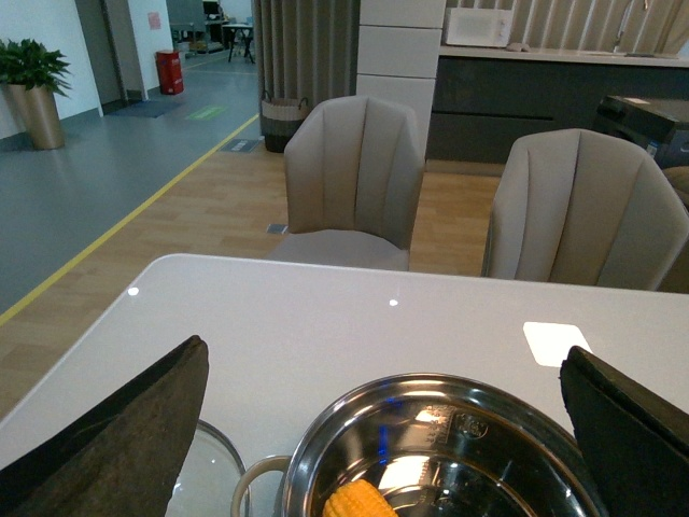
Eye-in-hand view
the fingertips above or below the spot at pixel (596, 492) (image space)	Above
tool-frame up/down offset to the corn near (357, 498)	Down by 259 mm
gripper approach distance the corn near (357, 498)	123 mm
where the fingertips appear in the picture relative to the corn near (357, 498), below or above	Above
